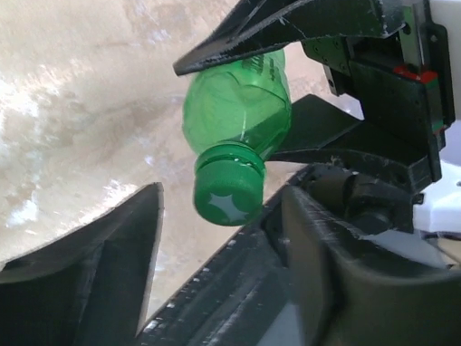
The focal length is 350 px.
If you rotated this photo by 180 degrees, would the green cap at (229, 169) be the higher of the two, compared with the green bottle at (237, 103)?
yes
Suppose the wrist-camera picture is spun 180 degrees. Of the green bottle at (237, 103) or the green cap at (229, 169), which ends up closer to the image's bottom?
the green bottle
